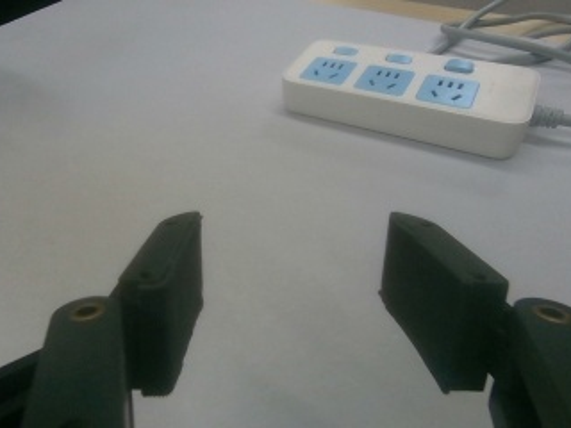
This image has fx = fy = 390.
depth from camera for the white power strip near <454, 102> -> around 244 mm
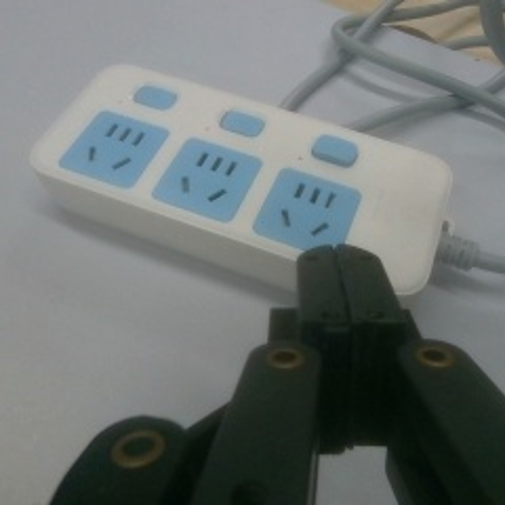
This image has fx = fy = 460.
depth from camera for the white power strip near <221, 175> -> around 182 mm
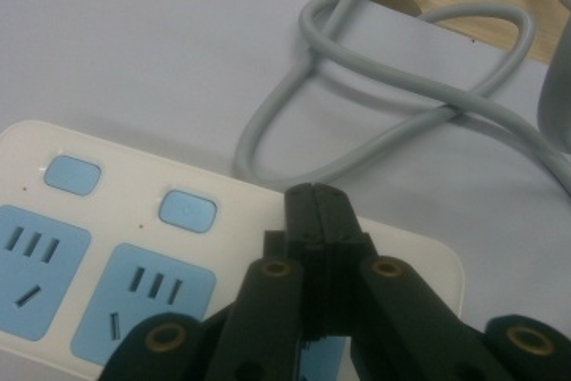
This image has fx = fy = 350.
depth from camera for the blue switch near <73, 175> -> around 116 mm
